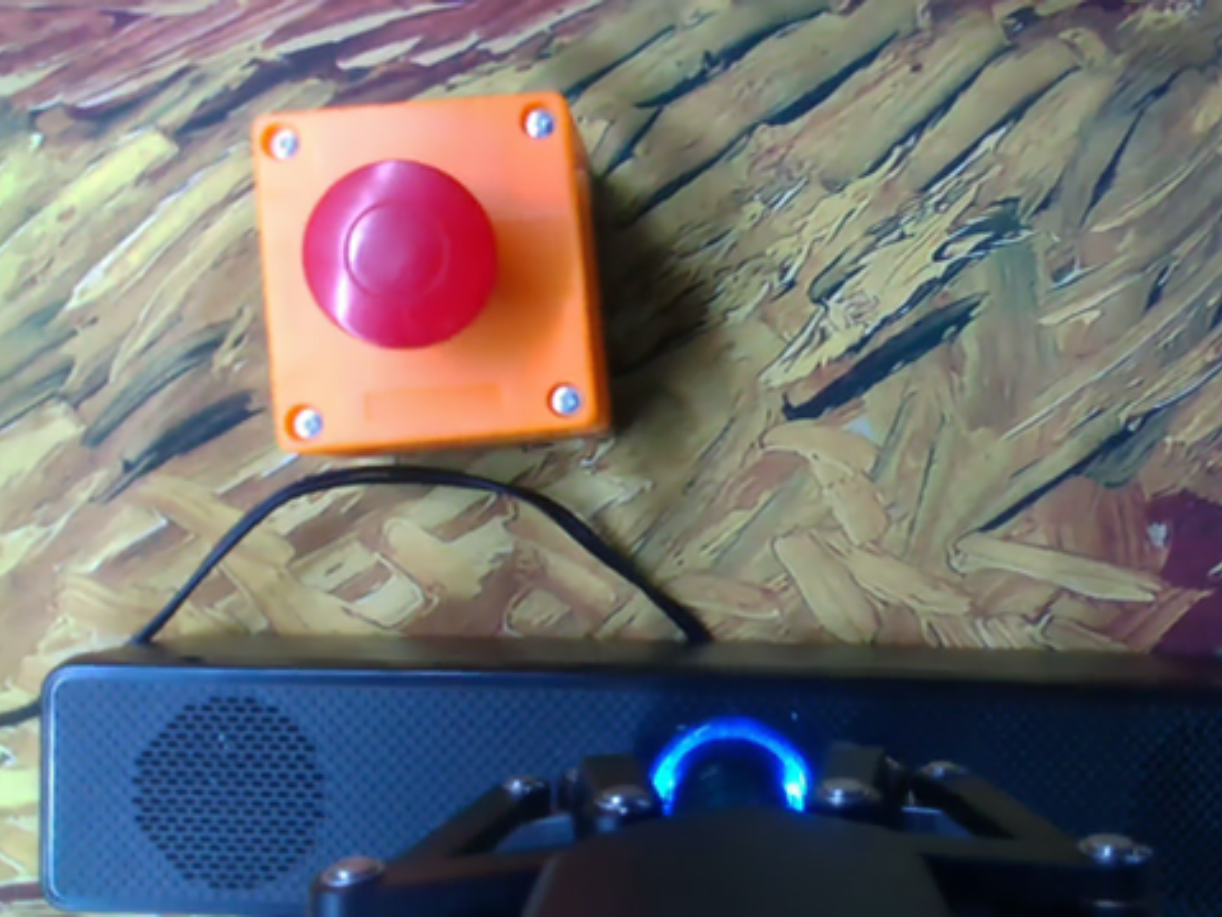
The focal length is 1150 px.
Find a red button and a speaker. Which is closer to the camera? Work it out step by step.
Red button: pixel (398, 230), depth ≈ 23.8 cm
Speaker: pixel (263, 755), depth ≈ 26.8 cm
Comparison: 23.8 < 26.8
Answer: red button
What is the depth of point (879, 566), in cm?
32.6
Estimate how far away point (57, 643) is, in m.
0.32
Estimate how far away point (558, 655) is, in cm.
28.2
